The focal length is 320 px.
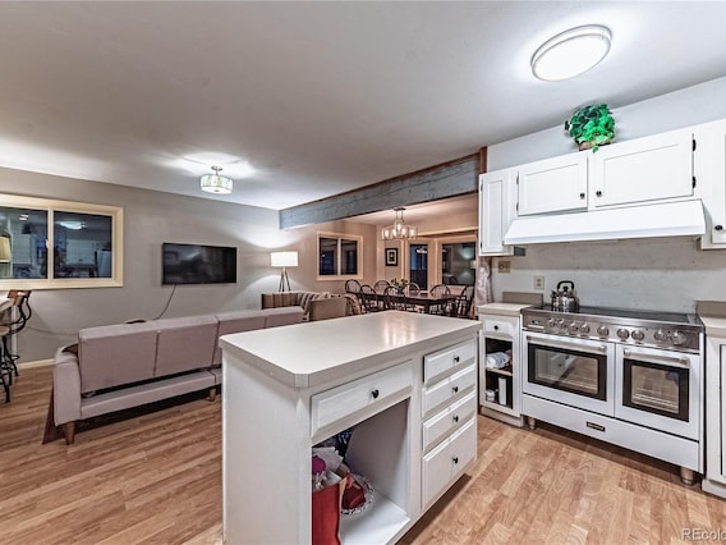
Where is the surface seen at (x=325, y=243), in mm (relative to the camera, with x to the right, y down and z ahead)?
(-904, -680, 7436)

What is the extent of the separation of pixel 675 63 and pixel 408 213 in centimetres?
514

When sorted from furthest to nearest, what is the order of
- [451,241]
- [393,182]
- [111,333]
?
[451,241]
[393,182]
[111,333]

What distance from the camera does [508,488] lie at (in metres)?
1.81

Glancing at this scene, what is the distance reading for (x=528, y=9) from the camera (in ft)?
4.65

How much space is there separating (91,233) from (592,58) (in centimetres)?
553

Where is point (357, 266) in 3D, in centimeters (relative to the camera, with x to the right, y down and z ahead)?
(-16, -15, 810)

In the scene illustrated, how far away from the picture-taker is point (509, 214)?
2.65 metres

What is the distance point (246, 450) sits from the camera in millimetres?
1223

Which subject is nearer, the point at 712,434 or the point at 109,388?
the point at 712,434

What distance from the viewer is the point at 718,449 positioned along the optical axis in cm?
174

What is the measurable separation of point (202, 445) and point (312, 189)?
3510 millimetres

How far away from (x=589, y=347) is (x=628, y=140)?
1.51 metres

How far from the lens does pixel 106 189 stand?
169 inches

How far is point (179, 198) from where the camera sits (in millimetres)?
4990

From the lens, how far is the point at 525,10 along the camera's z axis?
1.43 metres

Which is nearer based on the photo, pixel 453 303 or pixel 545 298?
pixel 545 298

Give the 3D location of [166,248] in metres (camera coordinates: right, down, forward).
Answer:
(-3.06, -0.37, 4.84)

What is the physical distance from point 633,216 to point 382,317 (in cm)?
172

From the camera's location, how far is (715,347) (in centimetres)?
175

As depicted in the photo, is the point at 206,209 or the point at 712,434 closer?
the point at 712,434

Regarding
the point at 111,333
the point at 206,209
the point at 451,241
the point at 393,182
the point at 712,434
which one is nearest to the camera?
the point at 712,434

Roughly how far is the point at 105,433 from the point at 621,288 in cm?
401
